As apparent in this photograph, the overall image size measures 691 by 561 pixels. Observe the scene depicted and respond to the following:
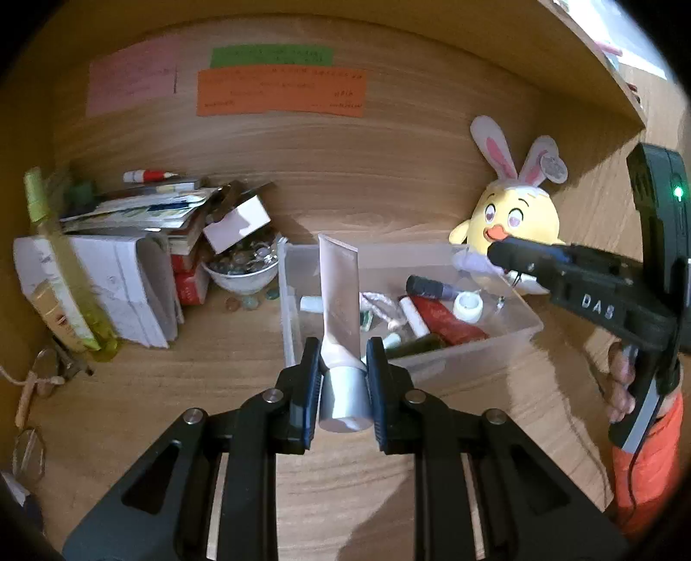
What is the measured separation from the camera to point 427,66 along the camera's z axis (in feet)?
0.847

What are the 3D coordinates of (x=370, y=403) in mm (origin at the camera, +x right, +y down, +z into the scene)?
(10, 48, 93)

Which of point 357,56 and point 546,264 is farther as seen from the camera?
point 357,56

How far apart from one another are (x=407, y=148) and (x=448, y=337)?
0.839 ft

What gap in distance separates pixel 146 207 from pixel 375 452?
0.309m

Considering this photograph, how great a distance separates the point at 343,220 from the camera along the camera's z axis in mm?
382

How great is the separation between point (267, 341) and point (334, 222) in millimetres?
197

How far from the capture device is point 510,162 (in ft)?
1.056

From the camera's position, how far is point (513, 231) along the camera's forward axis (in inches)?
12.01

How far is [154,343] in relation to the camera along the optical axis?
227mm

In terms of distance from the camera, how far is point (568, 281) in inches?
4.01

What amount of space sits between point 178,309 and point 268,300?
0.373 feet

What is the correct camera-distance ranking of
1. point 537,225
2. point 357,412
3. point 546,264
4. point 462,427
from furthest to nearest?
point 537,225, point 546,264, point 357,412, point 462,427

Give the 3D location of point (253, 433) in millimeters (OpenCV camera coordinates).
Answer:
(-25, 42, 60)

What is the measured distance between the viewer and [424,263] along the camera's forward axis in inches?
13.46

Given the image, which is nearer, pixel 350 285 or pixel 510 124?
pixel 350 285

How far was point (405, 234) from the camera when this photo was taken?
16.59 inches

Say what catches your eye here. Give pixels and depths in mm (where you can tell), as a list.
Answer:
- clear bin [475,350]
- pink tube [339,294]: 145 mm
- desk [216,371]: 229 mm
